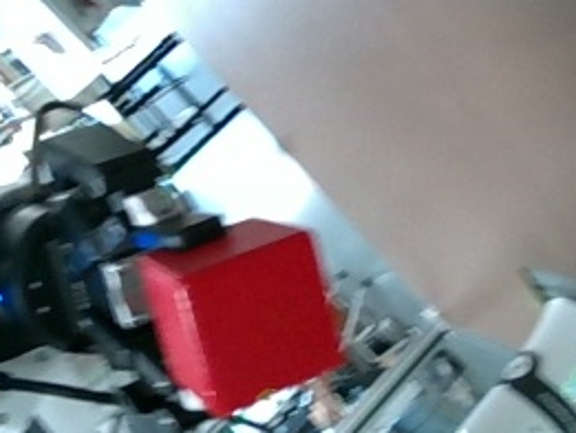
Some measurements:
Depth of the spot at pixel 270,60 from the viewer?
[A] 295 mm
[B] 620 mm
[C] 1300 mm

C

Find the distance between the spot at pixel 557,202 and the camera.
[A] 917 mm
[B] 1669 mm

A

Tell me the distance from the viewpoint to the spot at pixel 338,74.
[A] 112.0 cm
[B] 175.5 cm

A

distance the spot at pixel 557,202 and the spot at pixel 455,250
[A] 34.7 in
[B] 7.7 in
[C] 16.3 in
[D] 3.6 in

C

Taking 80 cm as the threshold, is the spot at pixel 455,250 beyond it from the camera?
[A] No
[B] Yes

B

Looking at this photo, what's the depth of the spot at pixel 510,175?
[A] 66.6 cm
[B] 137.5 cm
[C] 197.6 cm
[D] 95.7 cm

D

